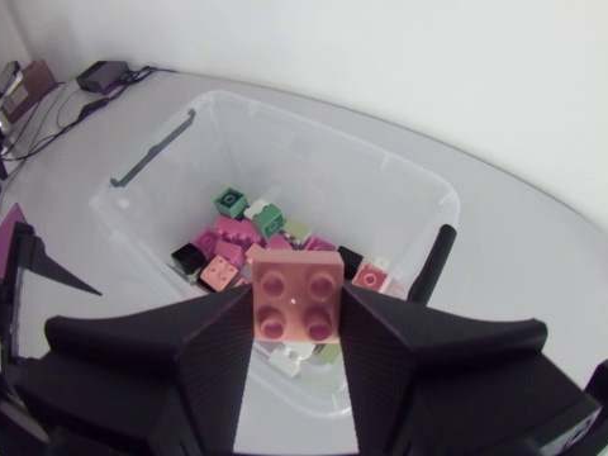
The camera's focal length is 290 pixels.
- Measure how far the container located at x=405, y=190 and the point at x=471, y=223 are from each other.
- Estimated: 231 mm.
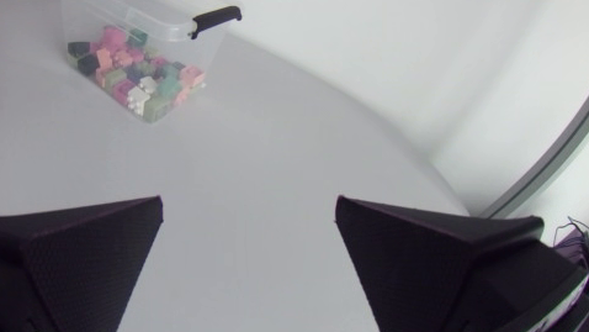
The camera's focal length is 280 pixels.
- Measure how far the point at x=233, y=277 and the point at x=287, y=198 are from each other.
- Estimated: 151 mm.
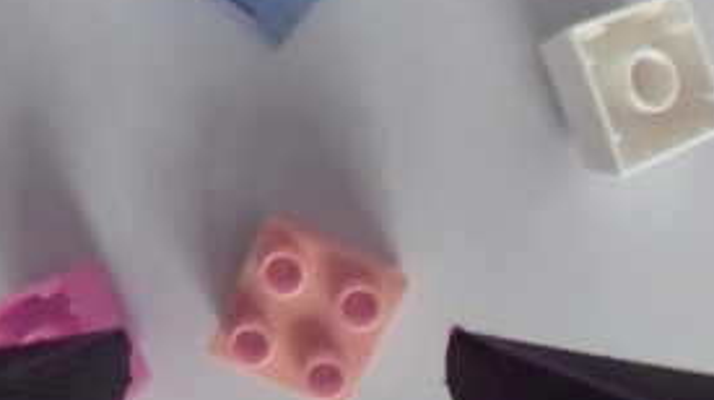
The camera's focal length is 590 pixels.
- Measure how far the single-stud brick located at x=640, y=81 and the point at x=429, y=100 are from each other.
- Estimated: 47 mm.
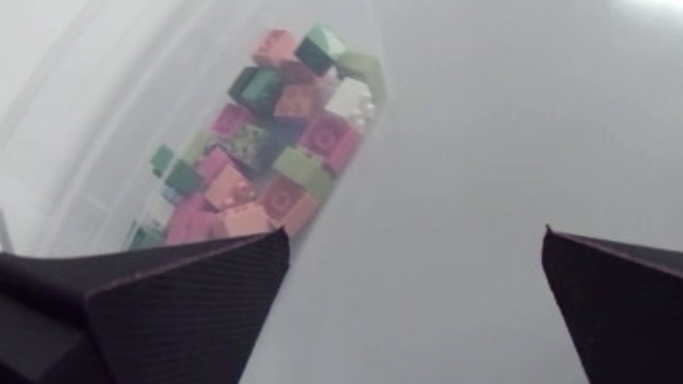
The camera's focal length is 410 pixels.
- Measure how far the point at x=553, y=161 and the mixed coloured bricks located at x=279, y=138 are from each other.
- Estimated: 175 mm.
